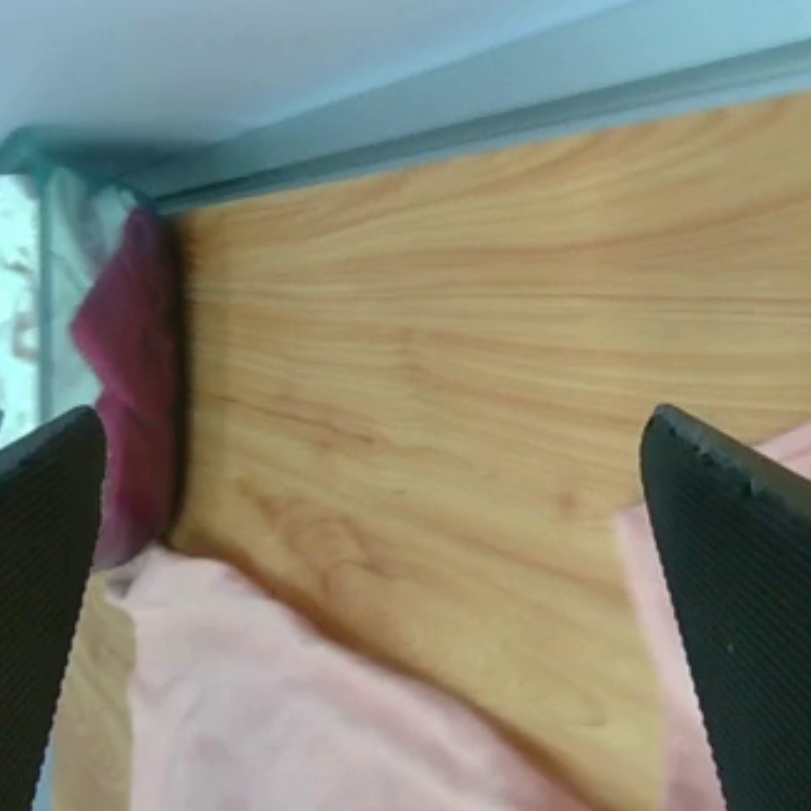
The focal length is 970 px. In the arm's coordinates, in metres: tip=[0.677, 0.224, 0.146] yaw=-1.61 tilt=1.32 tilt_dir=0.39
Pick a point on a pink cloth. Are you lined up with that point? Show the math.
Pink cloth: at (303, 774)
Where the gripper would land, going straight down: (781, 454)
Gap right in the image ≈ -0.231 m
Gap up in the image ≈ -0.112 m
Image right, in the arm's axes = (cos(yaw), sin(yaw)) = (cos(-1.61), sin(-1.61)) = (-0.039, -0.999)
Image up, in the arm's axes = (-sin(yaw), cos(yaw)) = (0.999, -0.039)
Move = gap right * image right + gap up * image up = -0.231 * (-0.039, -0.999) + (-0.112) * (0.999, -0.039) = (-0.103, 0.235) m
New position = tip + move = (0.677, 0.224) + (-0.103, 0.235) = (0.574, 0.459) m
Length of the move = sqrt((-0.103)^2 + 0.235^2) = 0.257 m
Lined up (within 0.02 m)? 0.257 >= 0.02, so no
